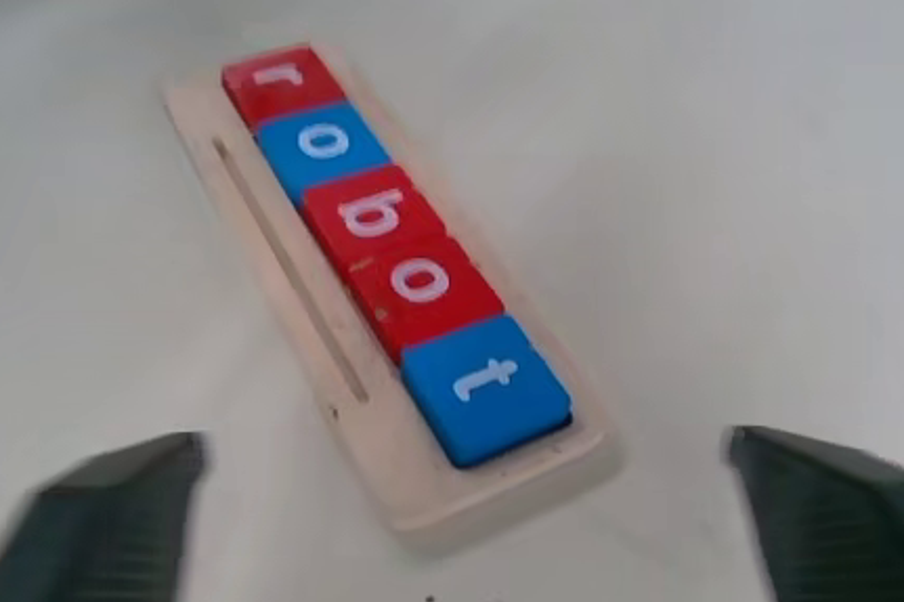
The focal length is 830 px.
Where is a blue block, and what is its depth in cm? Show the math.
Position in the image: (487, 395)
Edges: (424, 415), (542, 361)
Span in pixels = sqrt((542 - 424)^2 + (415 - 361)^2) = 130 px
Real span: about 3.1 cm
Distance from the camera = focal length * real span / span in pixels = 830 * 3.1 / 130 = 19.8 cm
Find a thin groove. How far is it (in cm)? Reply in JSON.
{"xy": [240, 181], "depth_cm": 23.8}
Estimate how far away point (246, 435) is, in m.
0.195
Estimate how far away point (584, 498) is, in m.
0.185
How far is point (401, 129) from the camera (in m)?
0.253
